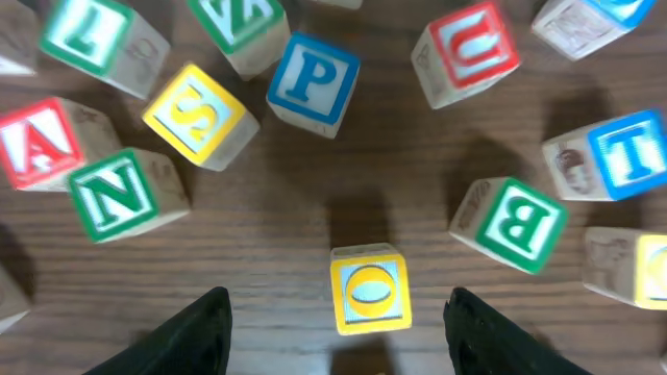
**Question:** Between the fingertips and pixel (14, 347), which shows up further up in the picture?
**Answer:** The fingertips are further up in the picture.

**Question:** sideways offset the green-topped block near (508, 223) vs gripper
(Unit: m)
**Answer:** Maybe 0.068 m to the right.

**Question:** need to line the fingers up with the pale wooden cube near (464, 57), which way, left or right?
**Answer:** Easy: right.

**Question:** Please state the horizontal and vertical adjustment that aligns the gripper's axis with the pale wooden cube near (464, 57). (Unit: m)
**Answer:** Go 0.051 m to the right and 0.060 m up.

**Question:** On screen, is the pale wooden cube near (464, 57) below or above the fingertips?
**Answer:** In the photo, the pale wooden cube near (464, 57) is above the fingertips.

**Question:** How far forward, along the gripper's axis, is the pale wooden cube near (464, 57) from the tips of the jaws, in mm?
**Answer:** Estimated 72 mm.

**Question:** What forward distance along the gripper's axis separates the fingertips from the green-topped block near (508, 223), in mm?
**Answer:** Something like 41 mm.

